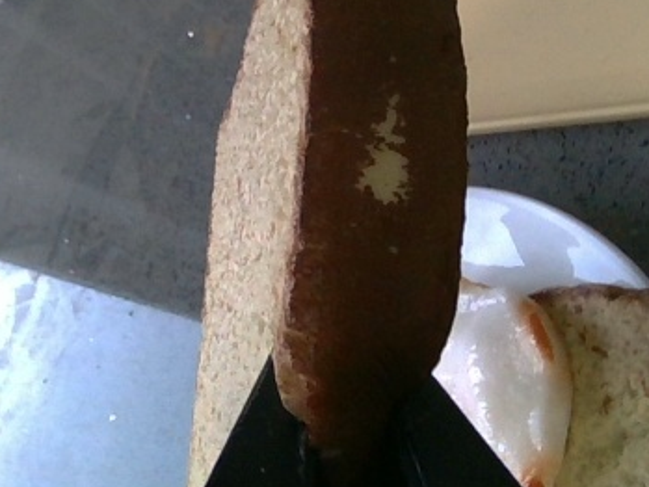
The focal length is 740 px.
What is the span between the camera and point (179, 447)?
379 millimetres

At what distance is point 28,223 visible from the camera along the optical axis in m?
0.577

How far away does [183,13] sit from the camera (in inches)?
20.56

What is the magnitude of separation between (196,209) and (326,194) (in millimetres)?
367

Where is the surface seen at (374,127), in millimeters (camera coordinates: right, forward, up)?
(5, 77, 12)

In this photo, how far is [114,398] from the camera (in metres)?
0.428

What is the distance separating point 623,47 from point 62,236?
40.4 cm

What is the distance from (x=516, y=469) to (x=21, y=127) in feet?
1.906

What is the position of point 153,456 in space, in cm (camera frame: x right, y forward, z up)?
(-8.9, 38.9, -11.0)

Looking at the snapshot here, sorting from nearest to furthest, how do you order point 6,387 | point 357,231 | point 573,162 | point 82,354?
1. point 357,231
2. point 573,162
3. point 82,354
4. point 6,387

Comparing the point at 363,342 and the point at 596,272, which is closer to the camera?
the point at 363,342

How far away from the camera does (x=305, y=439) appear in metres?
0.076

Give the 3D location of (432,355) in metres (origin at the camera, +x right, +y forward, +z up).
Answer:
(0.011, 0.081, -0.012)

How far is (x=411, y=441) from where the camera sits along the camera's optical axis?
0.251 ft

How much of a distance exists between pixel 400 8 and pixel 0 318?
547 millimetres

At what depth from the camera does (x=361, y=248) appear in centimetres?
7.6

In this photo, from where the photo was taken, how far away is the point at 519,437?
200 millimetres

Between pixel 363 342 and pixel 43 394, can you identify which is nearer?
pixel 363 342

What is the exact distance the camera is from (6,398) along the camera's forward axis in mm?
510

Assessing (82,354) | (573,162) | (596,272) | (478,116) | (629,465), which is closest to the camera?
(629,465)

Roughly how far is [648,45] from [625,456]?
0.158 m

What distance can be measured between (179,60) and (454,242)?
0.459 m

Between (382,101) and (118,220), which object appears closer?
(382,101)
